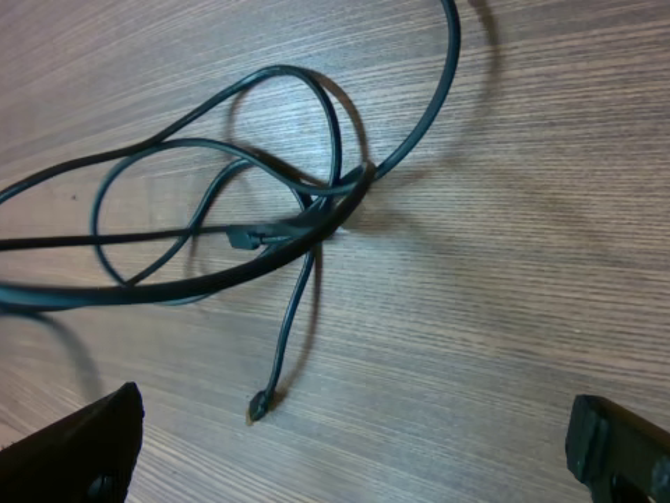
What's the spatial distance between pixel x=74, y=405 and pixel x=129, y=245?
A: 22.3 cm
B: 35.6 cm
A

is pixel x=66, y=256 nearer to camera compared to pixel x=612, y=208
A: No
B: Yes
A

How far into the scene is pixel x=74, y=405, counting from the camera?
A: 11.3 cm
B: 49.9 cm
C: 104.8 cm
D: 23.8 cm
B

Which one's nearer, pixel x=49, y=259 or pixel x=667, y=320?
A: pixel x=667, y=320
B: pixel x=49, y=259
A

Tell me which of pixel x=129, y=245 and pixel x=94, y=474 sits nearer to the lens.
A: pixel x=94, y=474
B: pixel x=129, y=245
A

